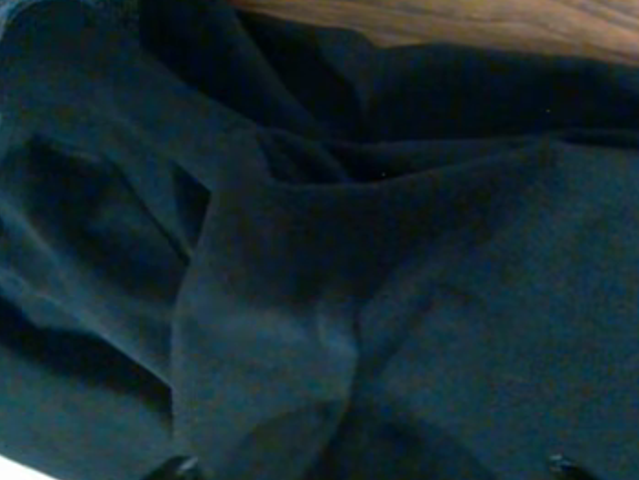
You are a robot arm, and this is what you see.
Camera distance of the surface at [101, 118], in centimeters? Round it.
20
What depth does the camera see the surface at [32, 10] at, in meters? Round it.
0.18
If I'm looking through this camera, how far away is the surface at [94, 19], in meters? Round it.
0.19
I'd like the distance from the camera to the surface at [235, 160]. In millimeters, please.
178
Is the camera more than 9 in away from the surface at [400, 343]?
No
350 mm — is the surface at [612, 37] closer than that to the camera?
Yes
